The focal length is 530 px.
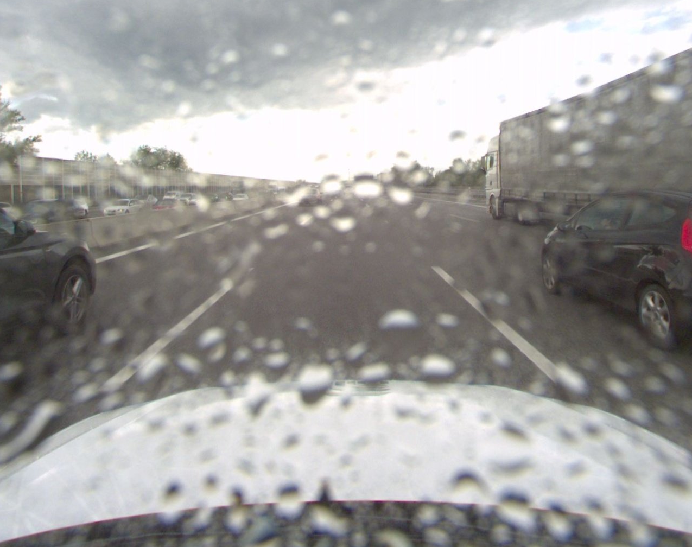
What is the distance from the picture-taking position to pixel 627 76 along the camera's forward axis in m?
11.4

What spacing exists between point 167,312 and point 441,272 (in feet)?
15.9

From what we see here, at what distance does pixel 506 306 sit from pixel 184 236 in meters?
13.1

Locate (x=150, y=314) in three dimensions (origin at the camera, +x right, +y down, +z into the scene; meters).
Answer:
(-2.44, 0.49, 6.73)

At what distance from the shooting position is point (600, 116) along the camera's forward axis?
1302 cm

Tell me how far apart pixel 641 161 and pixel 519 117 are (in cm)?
812

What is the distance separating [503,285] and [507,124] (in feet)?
46.6

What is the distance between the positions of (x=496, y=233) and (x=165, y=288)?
11.5 m

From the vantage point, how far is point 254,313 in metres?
6.60

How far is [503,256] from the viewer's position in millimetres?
11302

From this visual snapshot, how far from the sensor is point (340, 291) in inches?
312

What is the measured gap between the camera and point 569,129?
14.9m

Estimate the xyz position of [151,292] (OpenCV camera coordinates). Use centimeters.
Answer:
(-296, 28, 812)

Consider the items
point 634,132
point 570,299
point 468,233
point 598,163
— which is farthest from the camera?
point 468,233

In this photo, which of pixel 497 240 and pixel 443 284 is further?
pixel 497 240

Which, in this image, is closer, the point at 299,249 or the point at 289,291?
the point at 289,291

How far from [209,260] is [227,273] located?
1.93 meters

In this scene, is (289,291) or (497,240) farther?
(497,240)

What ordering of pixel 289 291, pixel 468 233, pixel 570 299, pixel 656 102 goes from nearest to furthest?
pixel 570 299
pixel 289 291
pixel 656 102
pixel 468 233

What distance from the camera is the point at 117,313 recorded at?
6877 millimetres

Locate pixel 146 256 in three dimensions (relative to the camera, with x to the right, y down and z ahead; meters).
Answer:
(-4.71, -0.40, 12.50)

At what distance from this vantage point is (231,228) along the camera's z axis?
808 inches

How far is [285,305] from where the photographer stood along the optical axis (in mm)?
7084
